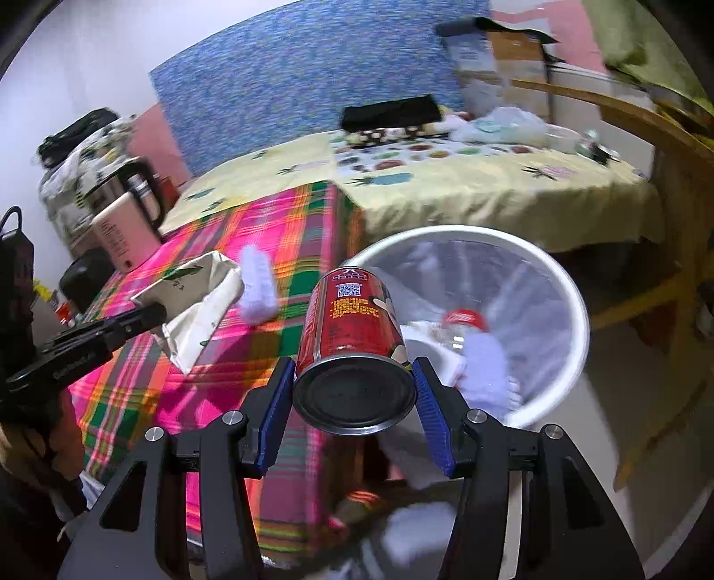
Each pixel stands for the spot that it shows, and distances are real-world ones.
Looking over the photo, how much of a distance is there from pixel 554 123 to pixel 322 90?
1.161m

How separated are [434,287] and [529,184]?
1.476 feet

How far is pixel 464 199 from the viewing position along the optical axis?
0.555m

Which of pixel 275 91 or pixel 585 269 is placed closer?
pixel 585 269

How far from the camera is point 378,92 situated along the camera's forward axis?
3.769ft

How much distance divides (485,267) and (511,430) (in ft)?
0.892

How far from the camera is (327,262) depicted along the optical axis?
32.4 centimetres

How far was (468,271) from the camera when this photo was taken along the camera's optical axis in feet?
1.061

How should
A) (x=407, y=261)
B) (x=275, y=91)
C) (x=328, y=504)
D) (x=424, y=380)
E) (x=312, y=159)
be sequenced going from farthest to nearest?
(x=275, y=91), (x=312, y=159), (x=407, y=261), (x=328, y=504), (x=424, y=380)

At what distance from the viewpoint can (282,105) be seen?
3.829ft

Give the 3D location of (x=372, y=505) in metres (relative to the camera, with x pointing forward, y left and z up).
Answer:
(0.182, -0.015, -0.182)

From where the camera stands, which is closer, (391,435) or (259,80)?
(391,435)

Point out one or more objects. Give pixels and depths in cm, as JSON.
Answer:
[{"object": "white bin", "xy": [554, 277], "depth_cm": 21.8}]

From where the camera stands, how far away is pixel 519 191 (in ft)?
1.735

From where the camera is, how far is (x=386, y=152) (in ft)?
2.888

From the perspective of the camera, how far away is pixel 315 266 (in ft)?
1.023

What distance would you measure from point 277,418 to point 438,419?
0.052 m

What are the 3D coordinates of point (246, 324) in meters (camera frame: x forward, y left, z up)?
(0.255, 0.109, -0.033)
